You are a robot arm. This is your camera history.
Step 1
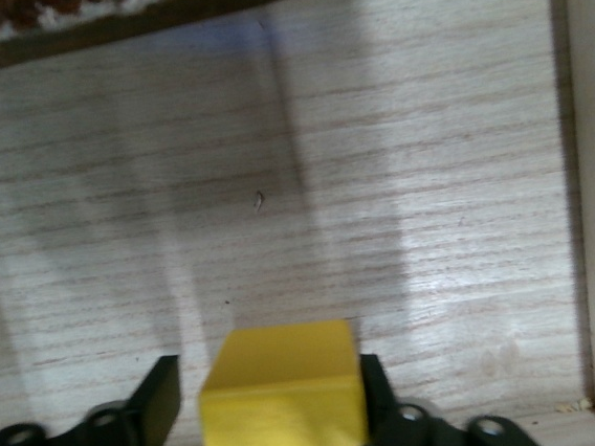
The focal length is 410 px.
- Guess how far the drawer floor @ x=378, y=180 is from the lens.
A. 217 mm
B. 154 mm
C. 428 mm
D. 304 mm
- B.
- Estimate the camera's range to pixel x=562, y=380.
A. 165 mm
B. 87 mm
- A.
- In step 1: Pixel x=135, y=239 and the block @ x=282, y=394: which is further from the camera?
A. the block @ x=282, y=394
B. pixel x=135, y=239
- B.
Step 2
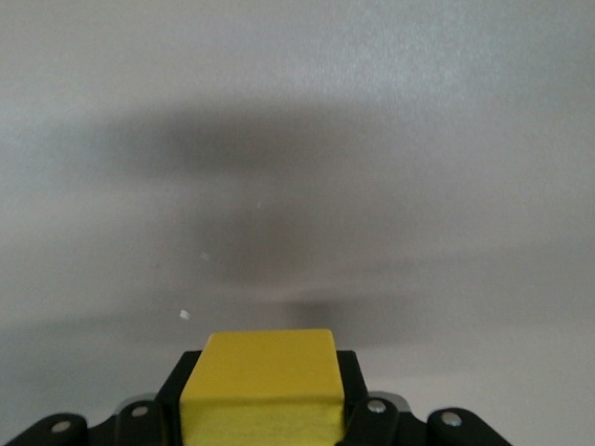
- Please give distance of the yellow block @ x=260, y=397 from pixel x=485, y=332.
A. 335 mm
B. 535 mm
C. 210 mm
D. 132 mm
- D.
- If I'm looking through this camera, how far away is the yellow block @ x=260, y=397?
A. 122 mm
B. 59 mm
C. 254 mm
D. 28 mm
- A.
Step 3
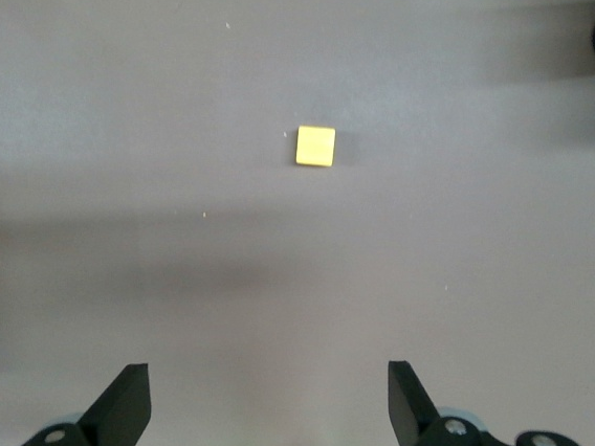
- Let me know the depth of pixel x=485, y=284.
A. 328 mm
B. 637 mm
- B.
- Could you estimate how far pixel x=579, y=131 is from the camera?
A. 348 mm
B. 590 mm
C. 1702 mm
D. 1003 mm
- B.
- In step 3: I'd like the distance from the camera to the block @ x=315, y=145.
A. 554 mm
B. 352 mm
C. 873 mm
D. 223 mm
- A.
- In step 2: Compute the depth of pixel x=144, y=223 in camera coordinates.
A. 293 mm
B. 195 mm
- B.
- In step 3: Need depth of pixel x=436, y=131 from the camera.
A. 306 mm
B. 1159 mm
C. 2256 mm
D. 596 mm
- D.
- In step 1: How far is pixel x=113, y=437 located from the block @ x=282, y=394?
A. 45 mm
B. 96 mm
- A.
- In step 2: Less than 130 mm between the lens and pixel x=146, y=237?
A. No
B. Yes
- A.
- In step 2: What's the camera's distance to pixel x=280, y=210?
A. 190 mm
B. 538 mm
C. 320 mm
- A.
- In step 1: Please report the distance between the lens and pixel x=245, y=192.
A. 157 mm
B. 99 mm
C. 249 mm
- A.
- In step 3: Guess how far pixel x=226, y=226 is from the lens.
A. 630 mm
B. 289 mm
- A.
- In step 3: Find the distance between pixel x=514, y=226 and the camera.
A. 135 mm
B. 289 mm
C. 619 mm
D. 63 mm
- C.
